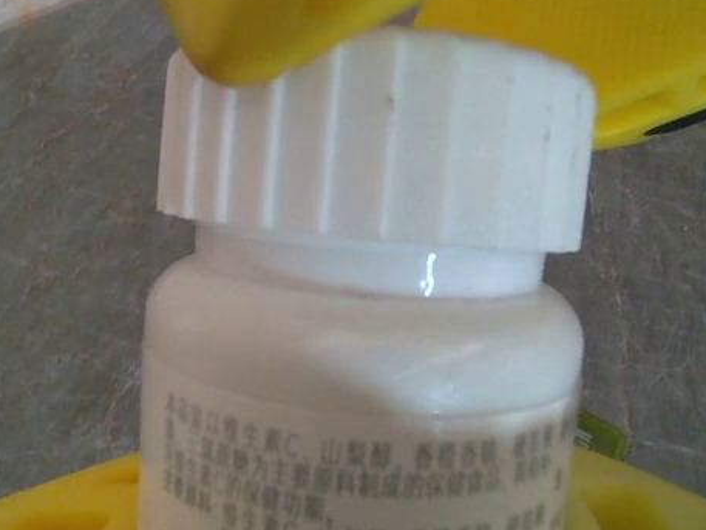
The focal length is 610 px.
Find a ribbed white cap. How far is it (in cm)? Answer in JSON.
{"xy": [437, 139], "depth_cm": 4.8}
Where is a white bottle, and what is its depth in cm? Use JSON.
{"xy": [362, 351], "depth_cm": 4.9}
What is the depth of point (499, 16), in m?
0.082
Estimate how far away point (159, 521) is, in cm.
5.7
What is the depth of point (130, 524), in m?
0.066
